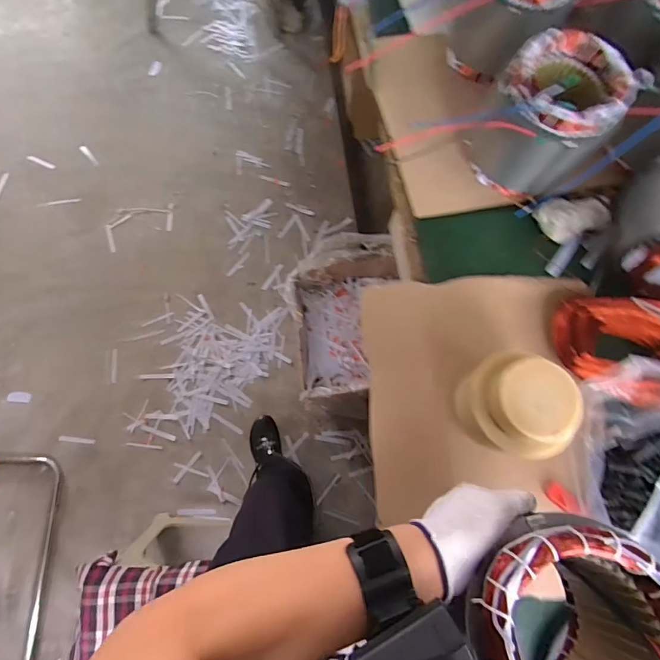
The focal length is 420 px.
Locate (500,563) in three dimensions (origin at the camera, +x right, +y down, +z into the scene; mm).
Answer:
(123, 168, 304)

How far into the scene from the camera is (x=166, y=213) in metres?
1.537

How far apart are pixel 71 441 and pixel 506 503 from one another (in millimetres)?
1359

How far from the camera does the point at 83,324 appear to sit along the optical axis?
54.56 inches

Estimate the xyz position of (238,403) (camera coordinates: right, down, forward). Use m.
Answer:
(-0.302, 0.244, 1.356)

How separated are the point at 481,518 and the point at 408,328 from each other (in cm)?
30.8

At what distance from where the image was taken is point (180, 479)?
127.4 centimetres

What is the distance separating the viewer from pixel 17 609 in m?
1.158

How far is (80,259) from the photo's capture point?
57.58 inches

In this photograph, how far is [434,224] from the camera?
0.699 metres

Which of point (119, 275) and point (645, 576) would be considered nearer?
point (645, 576)

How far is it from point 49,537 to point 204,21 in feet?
6.921

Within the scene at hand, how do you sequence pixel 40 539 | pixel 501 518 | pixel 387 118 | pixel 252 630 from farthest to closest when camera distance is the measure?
1. pixel 40 539
2. pixel 387 118
3. pixel 501 518
4. pixel 252 630

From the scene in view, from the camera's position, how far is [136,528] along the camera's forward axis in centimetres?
124.4

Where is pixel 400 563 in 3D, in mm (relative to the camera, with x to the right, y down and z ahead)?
(47, 157, 281)

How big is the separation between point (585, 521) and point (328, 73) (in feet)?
6.241

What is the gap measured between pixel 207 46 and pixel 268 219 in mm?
935

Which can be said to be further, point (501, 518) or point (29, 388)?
point (29, 388)

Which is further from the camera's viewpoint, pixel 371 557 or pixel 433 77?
pixel 433 77

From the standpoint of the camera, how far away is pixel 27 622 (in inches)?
44.72

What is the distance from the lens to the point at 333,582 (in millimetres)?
282

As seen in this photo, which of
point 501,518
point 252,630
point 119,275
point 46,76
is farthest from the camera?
point 46,76

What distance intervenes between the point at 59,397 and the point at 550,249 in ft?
4.685
